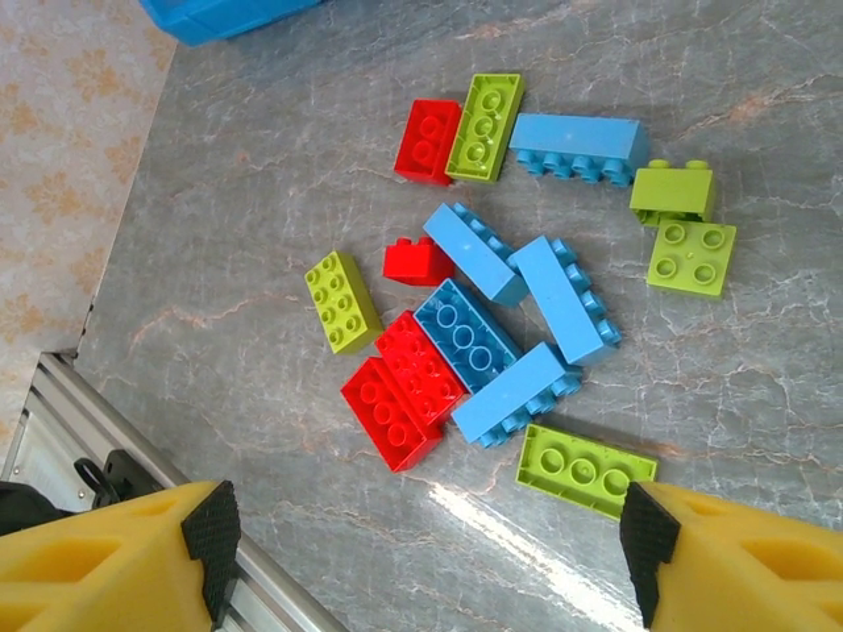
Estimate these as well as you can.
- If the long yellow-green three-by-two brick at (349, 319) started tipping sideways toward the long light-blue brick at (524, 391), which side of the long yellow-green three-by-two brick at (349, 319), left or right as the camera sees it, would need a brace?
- Right.
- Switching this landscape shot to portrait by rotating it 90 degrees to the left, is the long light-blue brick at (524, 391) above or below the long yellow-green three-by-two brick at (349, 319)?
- Above.
